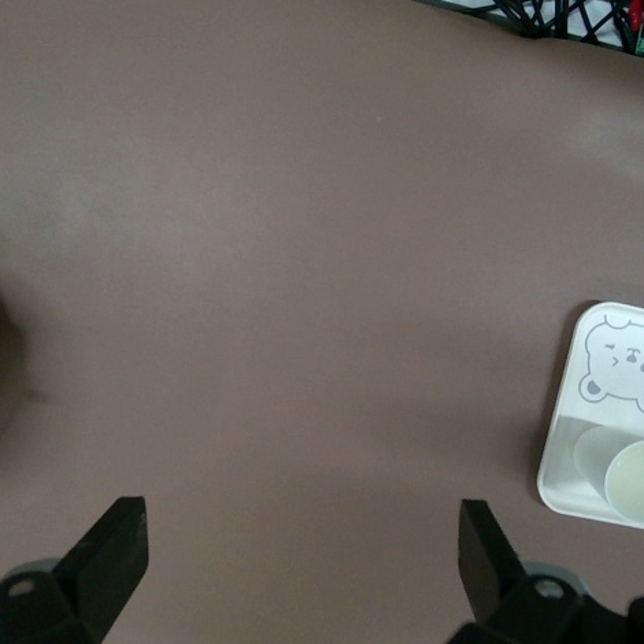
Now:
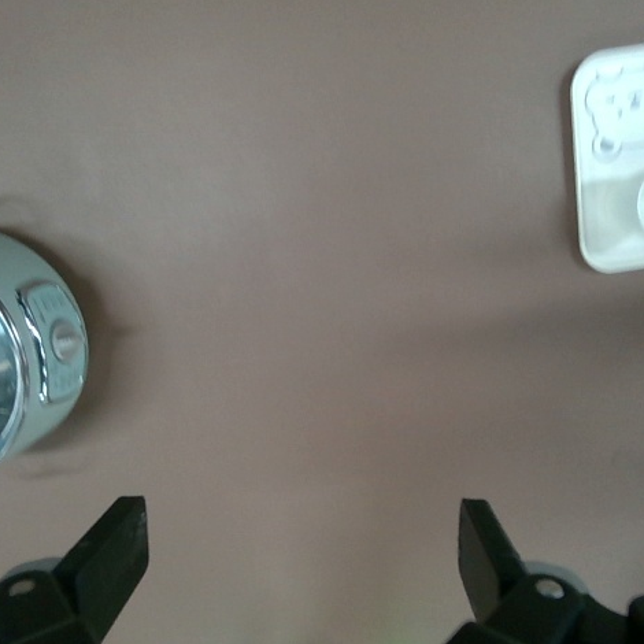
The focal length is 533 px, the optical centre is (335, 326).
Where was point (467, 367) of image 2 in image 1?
[385, 558]
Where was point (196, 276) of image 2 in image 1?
[138, 367]
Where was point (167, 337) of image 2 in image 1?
[82, 419]
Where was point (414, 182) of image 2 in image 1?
[396, 356]
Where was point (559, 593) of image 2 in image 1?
on the gripper
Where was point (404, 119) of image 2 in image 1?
[408, 291]
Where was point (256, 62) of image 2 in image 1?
[282, 181]
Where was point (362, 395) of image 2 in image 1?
[266, 550]
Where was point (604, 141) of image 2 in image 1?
[593, 383]
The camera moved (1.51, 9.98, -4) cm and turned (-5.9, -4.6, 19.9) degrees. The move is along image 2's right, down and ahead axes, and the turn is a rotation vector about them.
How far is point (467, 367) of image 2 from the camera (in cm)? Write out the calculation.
Match in image 1: (385, 558)
Lens distortion: small
Without the rotation = (385, 558) rotated by (5.9, 4.6, -19.9) degrees = (491, 462)
Shift in y = 462 - 367 = 95 px
Pixels from centre = 462 - 326 = 136 px
Depth = (focal length × move down - pixels from centre × move ahead) / shift = (533 × 9.98 - 136 × (-4)) / 95 = (5319.34 - (-544)) / 95 = 5863.34 / 95 = 61.7 cm
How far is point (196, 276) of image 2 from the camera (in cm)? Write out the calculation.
Match in image 1: (138, 367)
Lens distortion: small
Without the rotation = (138, 367) rotated by (5.9, 4.6, -19.9) degrees = (201, 368)
Shift in y = 368 - 276 = 92 px
Pixels from centre = 368 - 326 = 42 px
Depth = (focal length × move down - pixels from centre × move ahead) / shift = (533 × 9.98 - 42 × (-4)) / 92 = (5319.34 - (-168)) / 92 = 5487.34 / 92 = 59.6 cm
